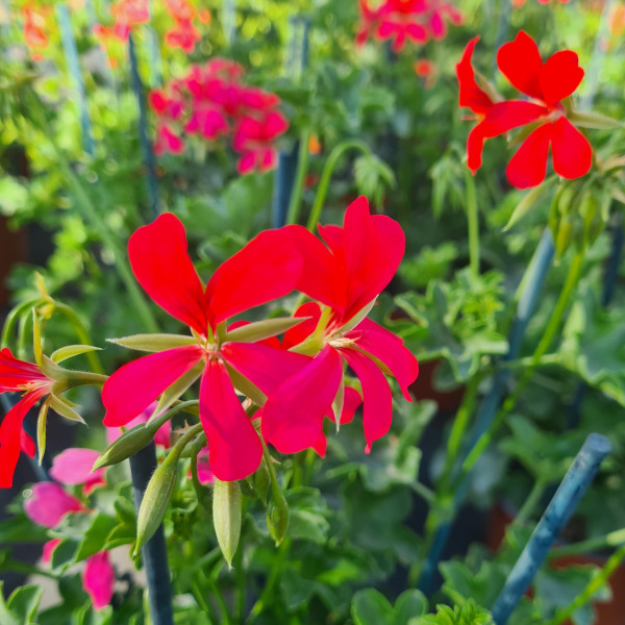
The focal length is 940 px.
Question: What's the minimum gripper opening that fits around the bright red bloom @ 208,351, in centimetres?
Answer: 4.7 centimeters

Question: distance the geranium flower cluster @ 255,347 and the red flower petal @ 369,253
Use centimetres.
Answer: 3.0 centimeters

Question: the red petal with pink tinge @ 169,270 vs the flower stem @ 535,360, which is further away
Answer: the flower stem

